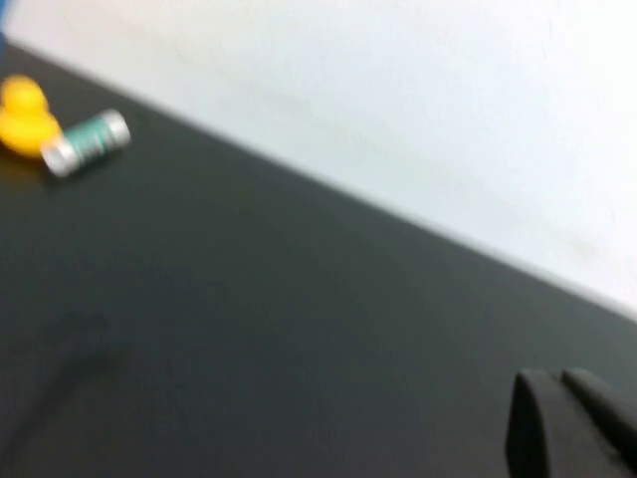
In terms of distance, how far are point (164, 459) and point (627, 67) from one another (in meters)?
0.53

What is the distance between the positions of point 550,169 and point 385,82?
20.0cm

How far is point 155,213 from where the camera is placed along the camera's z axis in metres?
0.46

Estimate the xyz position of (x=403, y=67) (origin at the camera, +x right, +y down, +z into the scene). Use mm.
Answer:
(90, -173, 585)

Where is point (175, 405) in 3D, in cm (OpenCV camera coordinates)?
(-7.6, 9.0, 34.0)

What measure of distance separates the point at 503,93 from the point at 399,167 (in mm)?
126

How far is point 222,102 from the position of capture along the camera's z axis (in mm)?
619

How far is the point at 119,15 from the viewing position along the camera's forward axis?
1.893 ft

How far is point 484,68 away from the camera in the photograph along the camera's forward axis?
58.0 cm

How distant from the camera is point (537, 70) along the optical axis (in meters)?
0.58

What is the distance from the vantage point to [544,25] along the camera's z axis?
554 mm

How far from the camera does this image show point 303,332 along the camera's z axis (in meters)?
0.43

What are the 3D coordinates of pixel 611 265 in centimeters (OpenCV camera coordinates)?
(34.8, 2.2, 70.2)

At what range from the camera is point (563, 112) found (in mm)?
599

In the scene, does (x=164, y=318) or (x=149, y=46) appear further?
(x=149, y=46)

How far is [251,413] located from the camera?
359mm

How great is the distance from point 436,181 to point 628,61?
210 mm

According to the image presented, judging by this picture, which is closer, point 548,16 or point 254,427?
point 254,427

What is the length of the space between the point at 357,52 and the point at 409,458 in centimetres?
37.5

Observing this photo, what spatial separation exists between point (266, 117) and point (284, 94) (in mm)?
32
